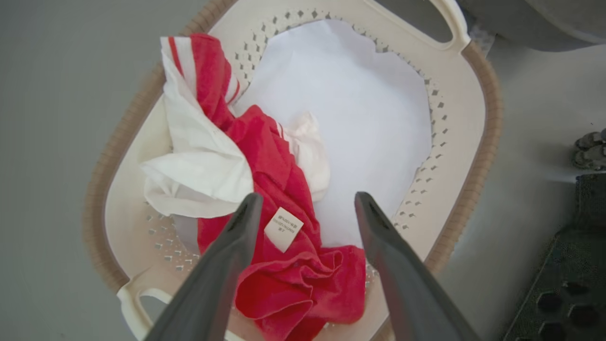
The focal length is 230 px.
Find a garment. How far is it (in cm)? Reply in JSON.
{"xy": [299, 290], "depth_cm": 17.5}
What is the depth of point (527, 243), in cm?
31.7
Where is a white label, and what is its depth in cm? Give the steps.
Location: (282, 228)
Edges: (273, 242), (292, 215)
Size in the image = √((292 - 273)² + (242 - 215)²) = 33 px
Actual size ≈ 2.9 cm
Depth = focal length · actual size / size in the image = 230 · 2.9 / 33 = 20.2 cm
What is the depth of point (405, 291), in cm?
6.3
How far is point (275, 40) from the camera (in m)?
0.224
